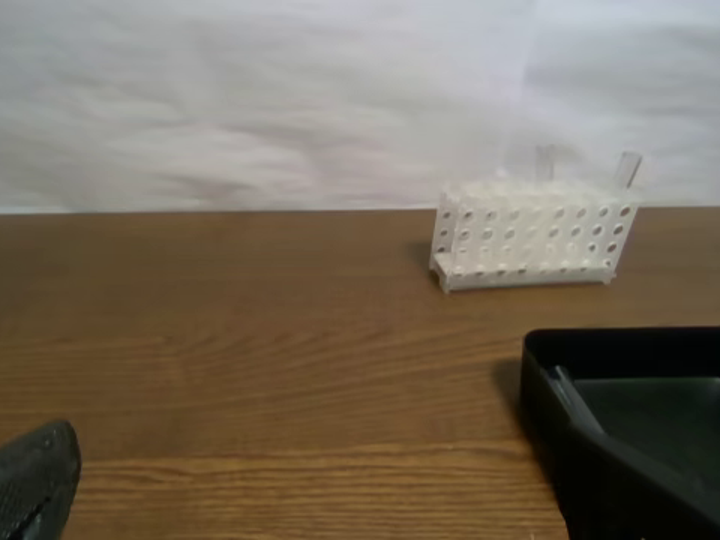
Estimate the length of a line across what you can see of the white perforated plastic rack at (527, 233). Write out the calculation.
Real span: about 18.0 cm
Edge pixels: (435, 229), (632, 218)
Span in pixels = sqrt((632 - 435)^2 + (229 - 218)^2) = 197 px
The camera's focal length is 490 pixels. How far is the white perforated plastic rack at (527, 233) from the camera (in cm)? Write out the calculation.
Distance from the camera = focal length * real span / span in pixels = 490 * 18.0 / 197 = 44.8 cm
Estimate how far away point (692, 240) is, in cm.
57.3
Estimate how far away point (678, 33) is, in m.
0.55
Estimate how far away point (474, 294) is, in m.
0.46
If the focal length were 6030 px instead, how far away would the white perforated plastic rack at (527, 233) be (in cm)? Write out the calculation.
Distance from the camera = focal length * real span / span in pixels = 6030 * 18.0 / 197 = 551.0 cm
